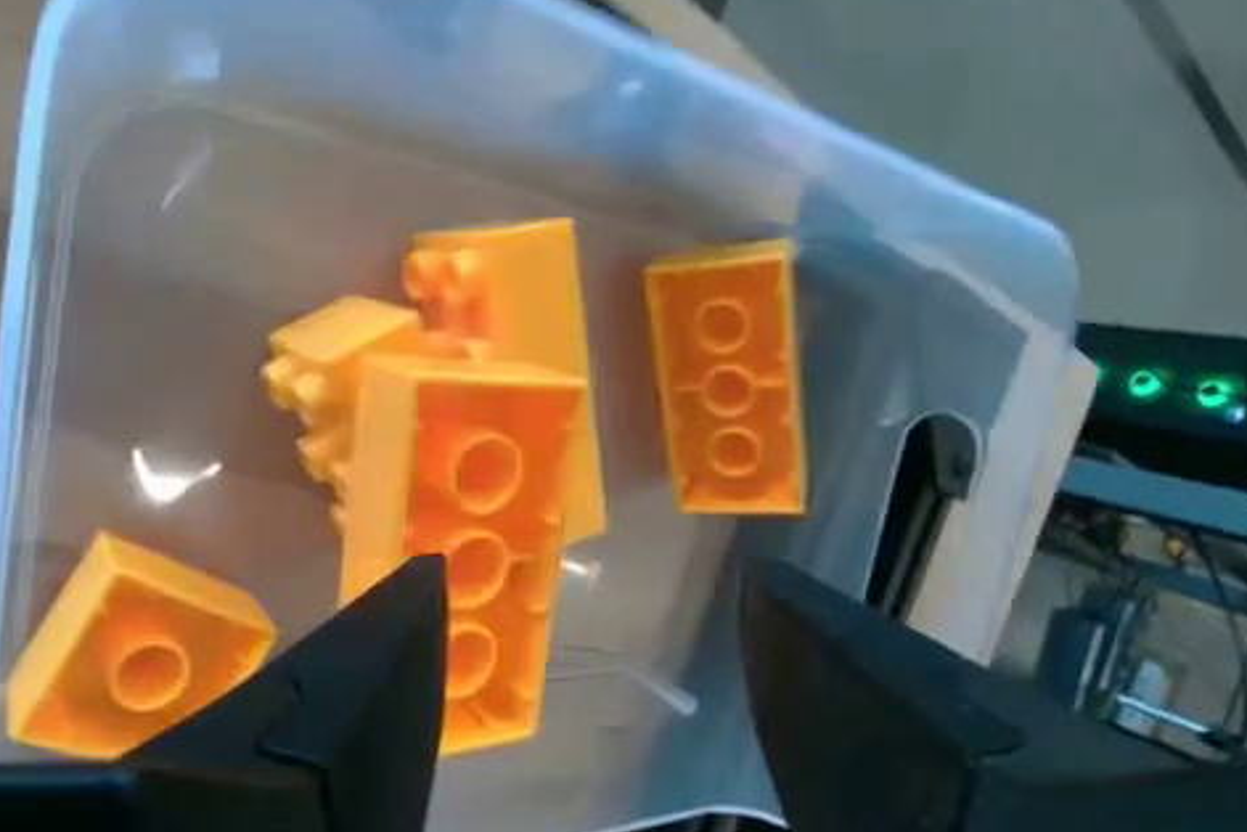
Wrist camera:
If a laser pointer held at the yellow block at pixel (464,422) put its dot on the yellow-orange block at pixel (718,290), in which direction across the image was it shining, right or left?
Right
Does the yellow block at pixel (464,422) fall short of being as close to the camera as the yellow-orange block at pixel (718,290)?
No
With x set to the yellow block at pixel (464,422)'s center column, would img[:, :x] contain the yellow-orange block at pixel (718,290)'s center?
No
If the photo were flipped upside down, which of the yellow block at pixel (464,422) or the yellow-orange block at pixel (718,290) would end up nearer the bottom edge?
The yellow-orange block
